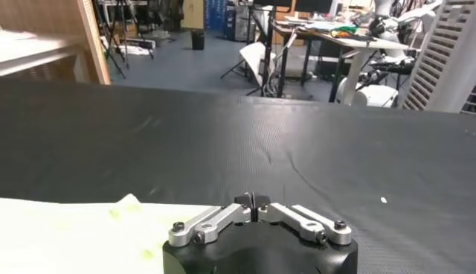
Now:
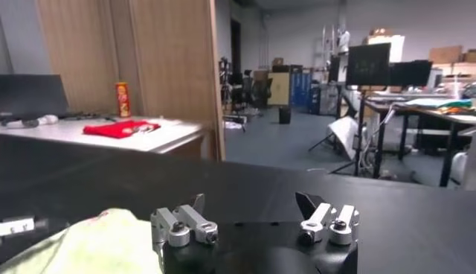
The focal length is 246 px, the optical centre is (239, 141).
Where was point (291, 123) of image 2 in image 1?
[205, 50]
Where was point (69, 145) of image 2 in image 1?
out of view
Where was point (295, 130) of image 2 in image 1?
[208, 57]
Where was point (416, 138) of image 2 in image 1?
[317, 65]
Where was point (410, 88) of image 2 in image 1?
[315, 14]
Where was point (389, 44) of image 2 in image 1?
out of view
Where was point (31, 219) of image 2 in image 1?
out of view
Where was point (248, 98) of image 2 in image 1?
[156, 19]
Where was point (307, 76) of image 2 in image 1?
out of view
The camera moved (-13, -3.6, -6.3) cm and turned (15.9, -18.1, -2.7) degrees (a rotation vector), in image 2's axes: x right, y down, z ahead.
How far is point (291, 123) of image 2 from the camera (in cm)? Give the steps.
Same point in image 1: (205, 50)
Lens distortion: small
With the camera's turn undone = (205, 50) rotated by (-15.9, 18.1, 2.7) degrees = (286, 122)
Disparity in x = 286 - 291 = -5 px, too small to triangulate
Depth by eye: about 526.3 cm
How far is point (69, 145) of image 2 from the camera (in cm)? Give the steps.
Same point in image 1: out of view, so can't triangulate
Depth by eye: about 87.7 cm
